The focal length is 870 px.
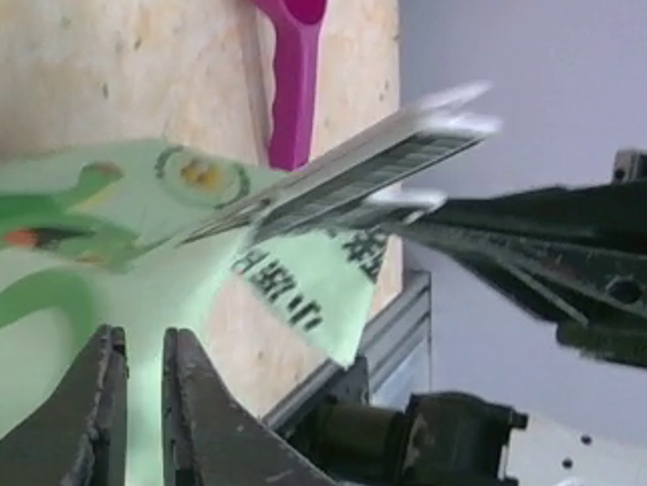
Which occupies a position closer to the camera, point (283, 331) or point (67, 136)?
point (67, 136)

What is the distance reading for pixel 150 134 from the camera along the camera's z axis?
46.7 centimetres

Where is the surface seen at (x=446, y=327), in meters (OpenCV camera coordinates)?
(0.127, 0.092, 0.993)

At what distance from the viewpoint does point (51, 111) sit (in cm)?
39.0

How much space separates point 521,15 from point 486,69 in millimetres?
59

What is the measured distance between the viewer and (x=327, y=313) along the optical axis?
32.6 centimetres

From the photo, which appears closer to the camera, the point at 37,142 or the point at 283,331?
the point at 37,142

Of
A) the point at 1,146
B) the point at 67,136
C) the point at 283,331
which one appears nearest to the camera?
the point at 1,146

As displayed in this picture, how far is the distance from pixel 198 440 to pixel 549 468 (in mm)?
554

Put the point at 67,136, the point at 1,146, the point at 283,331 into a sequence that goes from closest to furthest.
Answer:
the point at 1,146 → the point at 67,136 → the point at 283,331

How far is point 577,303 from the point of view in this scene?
1.024 feet

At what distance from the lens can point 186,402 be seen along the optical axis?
0.11 meters

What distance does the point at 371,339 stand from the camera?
2.695ft

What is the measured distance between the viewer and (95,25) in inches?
16.39

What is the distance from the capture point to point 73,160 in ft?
1.03

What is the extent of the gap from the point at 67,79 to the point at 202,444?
34.0 cm

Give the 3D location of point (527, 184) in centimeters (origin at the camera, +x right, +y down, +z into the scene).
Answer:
(19.4, -5.8, 91.7)

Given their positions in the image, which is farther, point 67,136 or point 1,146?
point 67,136

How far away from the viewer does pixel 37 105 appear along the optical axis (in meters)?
0.38

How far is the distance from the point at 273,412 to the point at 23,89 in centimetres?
34.4

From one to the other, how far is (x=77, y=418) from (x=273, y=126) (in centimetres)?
49.5

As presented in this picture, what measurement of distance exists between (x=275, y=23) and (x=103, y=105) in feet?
0.52

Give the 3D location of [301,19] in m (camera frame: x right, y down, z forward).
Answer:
(-0.016, -0.140, 0.550)
